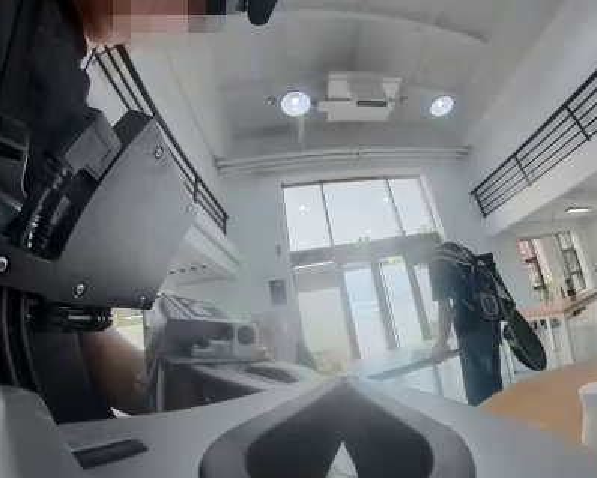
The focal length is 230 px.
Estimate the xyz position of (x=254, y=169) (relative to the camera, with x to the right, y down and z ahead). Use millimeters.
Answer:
(-1325, -2075, 6782)

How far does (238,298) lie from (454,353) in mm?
4990

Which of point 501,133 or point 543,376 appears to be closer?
point 543,376

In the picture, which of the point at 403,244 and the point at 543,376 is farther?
the point at 403,244

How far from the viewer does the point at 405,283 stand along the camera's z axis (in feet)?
19.63

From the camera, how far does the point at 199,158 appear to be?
5.36 metres

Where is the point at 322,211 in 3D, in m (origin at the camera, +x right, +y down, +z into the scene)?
(0.711, -0.848, 6.832)

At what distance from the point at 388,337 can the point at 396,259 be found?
2.31 m

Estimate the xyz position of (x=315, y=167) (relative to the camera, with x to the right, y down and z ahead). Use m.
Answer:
(0.480, -2.268, 7.095)

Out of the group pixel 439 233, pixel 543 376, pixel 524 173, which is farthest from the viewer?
pixel 439 233

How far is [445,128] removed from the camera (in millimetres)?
7001

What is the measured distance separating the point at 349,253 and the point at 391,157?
3.50m

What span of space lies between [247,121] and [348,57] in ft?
11.01

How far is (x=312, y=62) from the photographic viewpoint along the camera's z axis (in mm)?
5142

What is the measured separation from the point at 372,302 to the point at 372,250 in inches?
61.12

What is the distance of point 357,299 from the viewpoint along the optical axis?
5.88m

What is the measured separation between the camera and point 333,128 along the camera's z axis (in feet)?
22.76

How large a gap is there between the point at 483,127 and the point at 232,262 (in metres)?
8.59

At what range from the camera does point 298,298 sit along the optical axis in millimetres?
5941

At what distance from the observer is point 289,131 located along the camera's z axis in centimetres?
714.6

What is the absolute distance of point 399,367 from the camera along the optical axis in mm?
1875

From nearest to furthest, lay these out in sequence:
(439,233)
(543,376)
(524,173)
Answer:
1. (543,376)
2. (524,173)
3. (439,233)

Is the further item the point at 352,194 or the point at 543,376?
the point at 352,194
